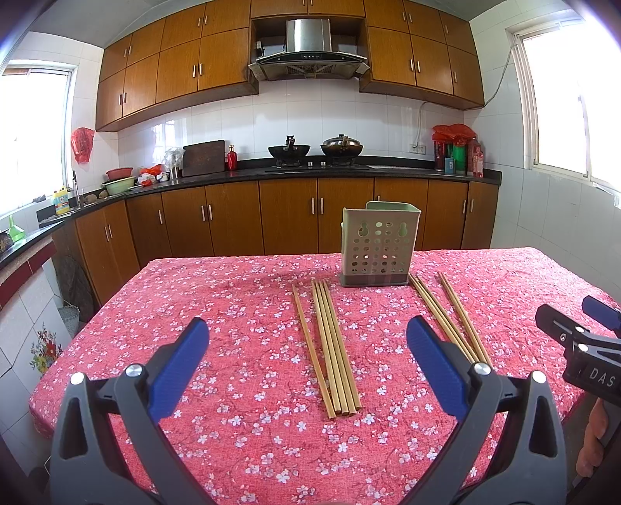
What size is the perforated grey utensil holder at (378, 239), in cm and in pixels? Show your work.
Real size ≈ 15.0 cm
Opposite edges: (379, 285), (381, 201)
Size in the image = √((381 − 379)² + (285 − 201)²) = 84 px
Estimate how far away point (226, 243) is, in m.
1.574
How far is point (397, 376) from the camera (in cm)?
22.5
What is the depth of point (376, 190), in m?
1.464
